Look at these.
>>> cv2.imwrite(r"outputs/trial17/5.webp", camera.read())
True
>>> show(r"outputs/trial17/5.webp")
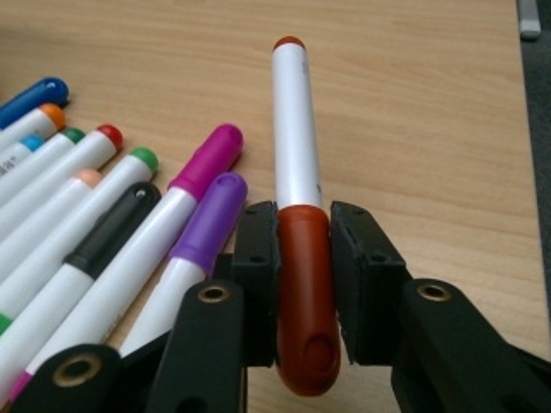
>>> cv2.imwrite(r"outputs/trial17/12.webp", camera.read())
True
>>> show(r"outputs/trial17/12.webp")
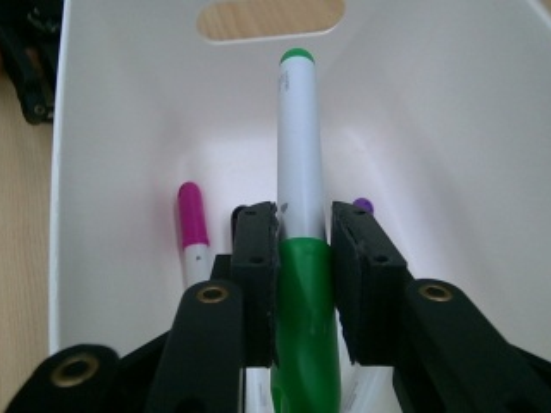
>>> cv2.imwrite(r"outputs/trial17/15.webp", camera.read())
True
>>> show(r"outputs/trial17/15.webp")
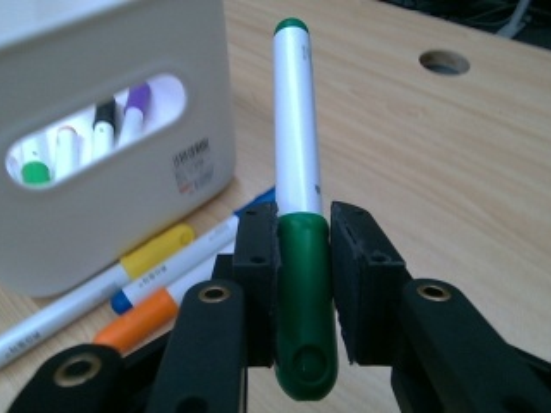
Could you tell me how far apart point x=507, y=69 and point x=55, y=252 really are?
41.5 centimeters
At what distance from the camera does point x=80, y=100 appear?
14.9 centimeters
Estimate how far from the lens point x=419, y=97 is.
34.1 centimeters
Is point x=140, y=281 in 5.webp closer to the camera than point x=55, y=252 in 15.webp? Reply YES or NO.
YES
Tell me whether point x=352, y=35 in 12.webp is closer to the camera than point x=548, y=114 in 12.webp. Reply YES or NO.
NO
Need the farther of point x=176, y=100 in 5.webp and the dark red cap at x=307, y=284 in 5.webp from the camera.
Point x=176, y=100 in 5.webp
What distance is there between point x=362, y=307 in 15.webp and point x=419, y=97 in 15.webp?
31.4 centimeters
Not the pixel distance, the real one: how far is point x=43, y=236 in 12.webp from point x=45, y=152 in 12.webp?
6.7 centimeters
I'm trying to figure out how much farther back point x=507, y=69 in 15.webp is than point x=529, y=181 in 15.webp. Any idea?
9.2 centimeters
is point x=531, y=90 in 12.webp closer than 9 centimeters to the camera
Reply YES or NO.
NO
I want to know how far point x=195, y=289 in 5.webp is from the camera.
6.9 centimeters
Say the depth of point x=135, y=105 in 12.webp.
20.1 centimeters
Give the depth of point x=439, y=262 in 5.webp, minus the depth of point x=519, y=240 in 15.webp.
-9.8 centimeters
